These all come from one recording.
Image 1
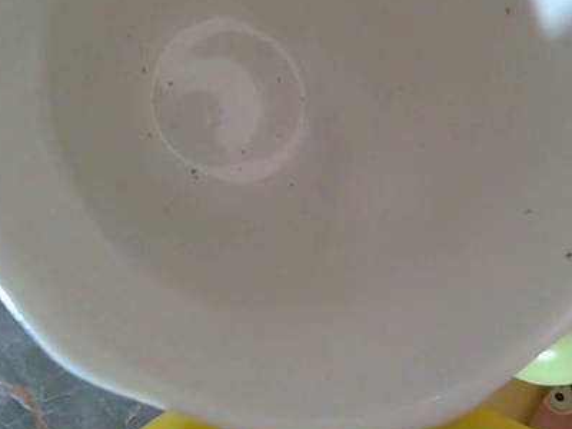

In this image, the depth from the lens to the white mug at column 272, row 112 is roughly 122 mm.
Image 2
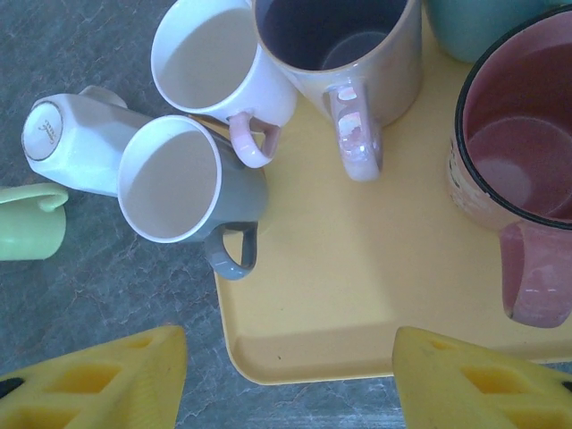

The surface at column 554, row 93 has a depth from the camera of 194 mm.
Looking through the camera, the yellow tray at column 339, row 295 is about 275 mm away.
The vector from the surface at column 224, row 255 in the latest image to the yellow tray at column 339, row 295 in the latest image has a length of 106 mm.
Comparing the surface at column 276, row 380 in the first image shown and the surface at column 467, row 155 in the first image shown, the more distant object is the surface at column 467, row 155 in the first image shown.
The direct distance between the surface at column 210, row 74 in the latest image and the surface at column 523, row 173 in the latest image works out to 220 mm.
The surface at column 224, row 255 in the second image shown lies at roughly 217 mm from the camera.
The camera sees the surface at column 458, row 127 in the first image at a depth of 97 mm.
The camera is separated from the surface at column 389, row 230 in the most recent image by 266 mm.
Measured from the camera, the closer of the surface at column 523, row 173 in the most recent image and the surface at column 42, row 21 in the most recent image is the surface at column 523, row 173 in the most recent image.
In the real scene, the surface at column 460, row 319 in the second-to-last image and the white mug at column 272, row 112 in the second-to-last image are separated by 66 mm, point to point.
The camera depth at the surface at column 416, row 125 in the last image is 264 mm.
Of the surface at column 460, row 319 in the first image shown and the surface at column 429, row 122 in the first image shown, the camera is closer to the surface at column 460, row 319 in the first image shown.
